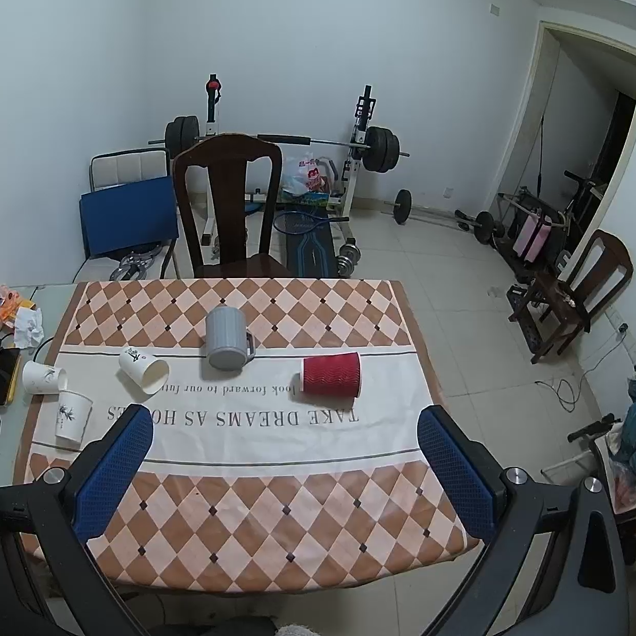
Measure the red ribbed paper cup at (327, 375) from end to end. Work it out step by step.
Actual size ~ 10.6 cm
Endpoints: (302, 375), (360, 375)
Size in the image = 360 - 302 = 58 px
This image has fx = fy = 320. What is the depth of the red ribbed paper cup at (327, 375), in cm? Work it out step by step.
Depth = focal length * actual size / size in the image = 320 * 10.6 / 58 = 58.5 cm
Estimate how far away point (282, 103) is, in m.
1.881
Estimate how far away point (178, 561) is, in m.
0.372
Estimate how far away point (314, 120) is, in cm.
200.0
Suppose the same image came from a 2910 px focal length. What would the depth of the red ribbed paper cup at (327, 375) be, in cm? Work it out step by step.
Depth = focal length * actual size / size in the image = 2910 * 10.6 / 58 = 531.8 cm
